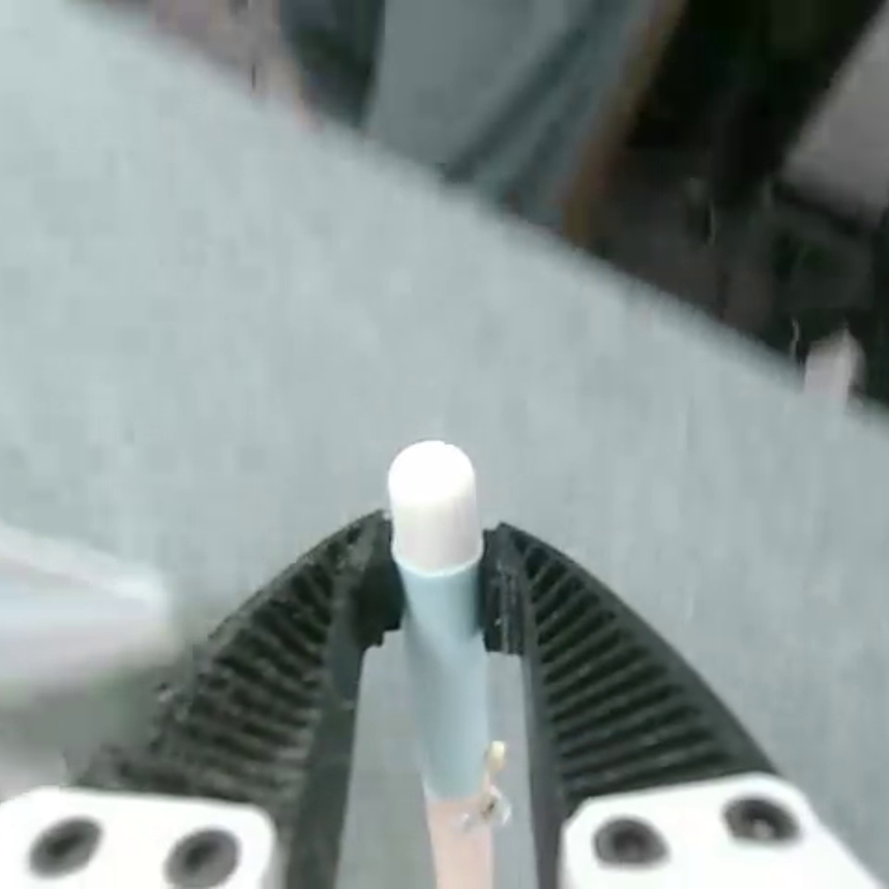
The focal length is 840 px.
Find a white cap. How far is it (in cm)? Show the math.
Position in the image: (432, 473)
Edges: (391, 510), (476, 503)
Size in the image = √((476 - 391)² + (510 - 503)²) = 85 px
Physical size ≈ 1.3 cm
Distance from the camera = focal length · physical size / size in the image = 840 · 1.3 / 85 = 12.8 cm
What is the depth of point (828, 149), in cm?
157.8
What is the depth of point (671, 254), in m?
1.624
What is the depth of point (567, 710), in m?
0.095
